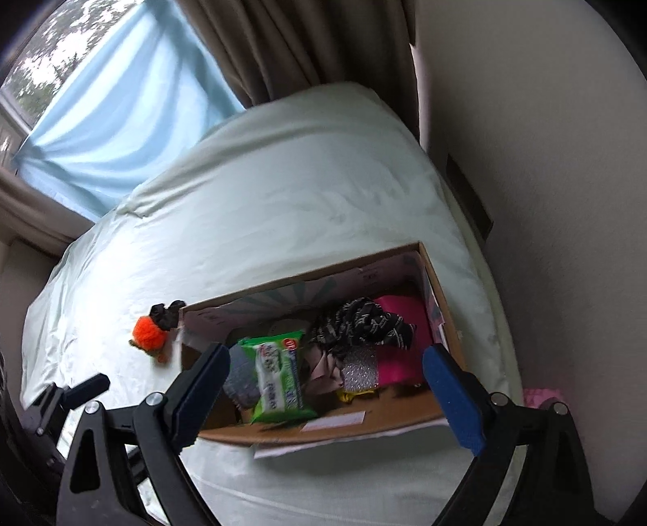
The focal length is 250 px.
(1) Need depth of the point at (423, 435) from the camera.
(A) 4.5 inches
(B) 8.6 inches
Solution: (B) 8.6 inches
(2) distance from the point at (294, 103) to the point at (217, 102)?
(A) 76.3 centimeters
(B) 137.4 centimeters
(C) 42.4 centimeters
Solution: (C) 42.4 centimeters
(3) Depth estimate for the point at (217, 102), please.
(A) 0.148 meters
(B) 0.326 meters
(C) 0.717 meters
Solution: (C) 0.717 meters
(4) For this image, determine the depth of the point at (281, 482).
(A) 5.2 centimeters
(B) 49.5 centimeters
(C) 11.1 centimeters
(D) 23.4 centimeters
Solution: (D) 23.4 centimeters
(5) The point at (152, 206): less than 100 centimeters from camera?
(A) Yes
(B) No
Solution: (A) Yes
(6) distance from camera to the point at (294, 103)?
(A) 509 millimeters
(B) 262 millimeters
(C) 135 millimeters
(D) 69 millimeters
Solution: (A) 509 millimeters
